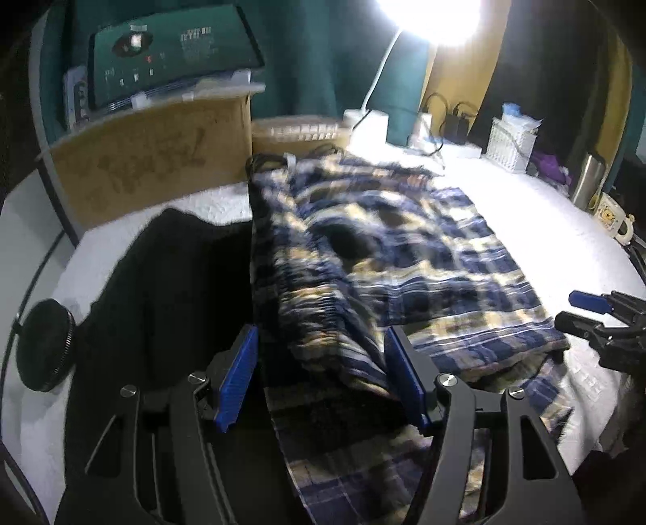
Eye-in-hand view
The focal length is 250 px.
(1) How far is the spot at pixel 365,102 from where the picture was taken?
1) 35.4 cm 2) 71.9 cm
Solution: 1
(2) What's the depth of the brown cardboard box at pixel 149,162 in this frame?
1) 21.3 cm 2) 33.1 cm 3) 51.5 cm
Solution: 1
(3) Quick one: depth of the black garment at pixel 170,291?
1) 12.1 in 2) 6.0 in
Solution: 2
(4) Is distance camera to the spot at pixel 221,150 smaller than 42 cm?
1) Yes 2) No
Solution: 1
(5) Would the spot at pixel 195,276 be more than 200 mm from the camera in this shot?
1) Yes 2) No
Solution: 2
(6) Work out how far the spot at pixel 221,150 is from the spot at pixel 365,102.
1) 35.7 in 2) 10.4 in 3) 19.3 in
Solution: 2
